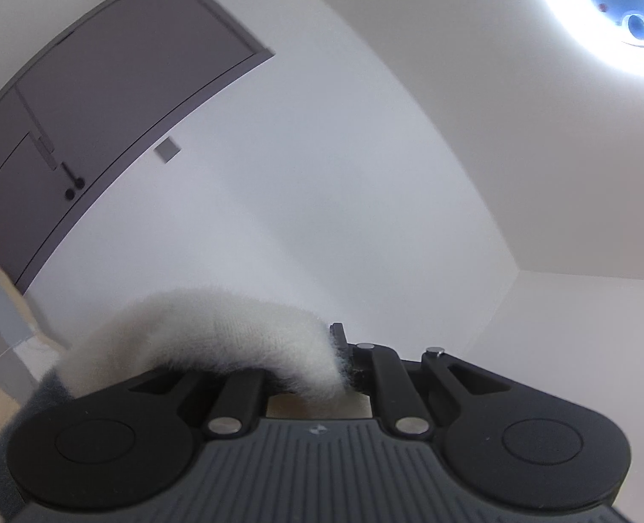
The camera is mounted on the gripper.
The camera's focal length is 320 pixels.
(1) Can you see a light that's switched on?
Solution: Yes, a bright light is on.
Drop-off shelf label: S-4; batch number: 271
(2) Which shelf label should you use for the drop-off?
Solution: The drop-off shelf label is S-4.
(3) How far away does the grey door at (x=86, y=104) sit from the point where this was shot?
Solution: about 103.6 centimeters
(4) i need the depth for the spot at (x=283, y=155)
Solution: about 133.7 centimeters
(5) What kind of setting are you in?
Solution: Indoors, in a room with white walls
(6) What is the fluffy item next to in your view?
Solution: The black gripper
